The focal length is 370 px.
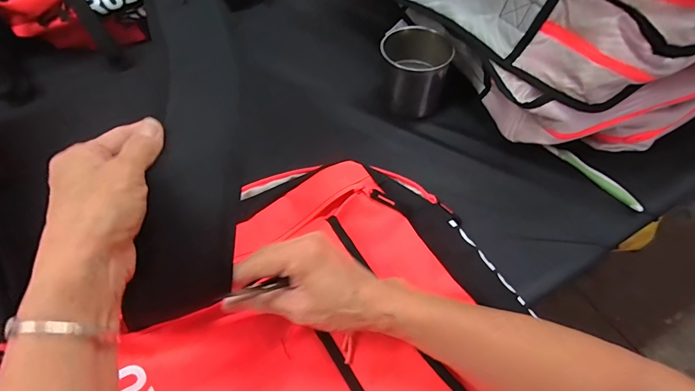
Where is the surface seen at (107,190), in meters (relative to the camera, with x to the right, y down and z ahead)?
(-0.147, -0.003, 0.229)

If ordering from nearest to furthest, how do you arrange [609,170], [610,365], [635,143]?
[610,365]
[635,143]
[609,170]

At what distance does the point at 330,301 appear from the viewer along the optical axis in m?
0.282

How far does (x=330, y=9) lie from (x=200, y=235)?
0.607 meters

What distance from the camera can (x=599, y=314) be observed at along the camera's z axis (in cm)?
114.3

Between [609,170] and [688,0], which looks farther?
[609,170]

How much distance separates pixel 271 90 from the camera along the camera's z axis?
57.7 centimetres

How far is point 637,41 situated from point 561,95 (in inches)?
3.24

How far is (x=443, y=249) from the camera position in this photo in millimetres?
404

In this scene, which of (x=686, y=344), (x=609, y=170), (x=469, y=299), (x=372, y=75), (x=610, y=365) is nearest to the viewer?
(x=610, y=365)

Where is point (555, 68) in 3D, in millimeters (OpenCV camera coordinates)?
(243, -148, 435)

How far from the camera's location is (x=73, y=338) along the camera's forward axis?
199mm

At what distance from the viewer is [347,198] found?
0.421 m

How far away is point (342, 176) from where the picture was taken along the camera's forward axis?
42.8 centimetres

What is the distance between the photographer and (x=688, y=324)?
3.729 feet

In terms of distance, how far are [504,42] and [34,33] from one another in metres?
0.705

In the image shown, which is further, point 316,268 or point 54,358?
point 316,268

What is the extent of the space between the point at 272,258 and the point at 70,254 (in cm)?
12.5

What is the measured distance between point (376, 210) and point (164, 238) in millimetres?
224

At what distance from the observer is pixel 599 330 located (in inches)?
44.10

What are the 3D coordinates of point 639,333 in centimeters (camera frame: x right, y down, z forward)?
(88.4, 41.8, 112.9)

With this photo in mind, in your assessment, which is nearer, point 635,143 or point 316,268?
point 316,268

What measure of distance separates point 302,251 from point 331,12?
0.592m
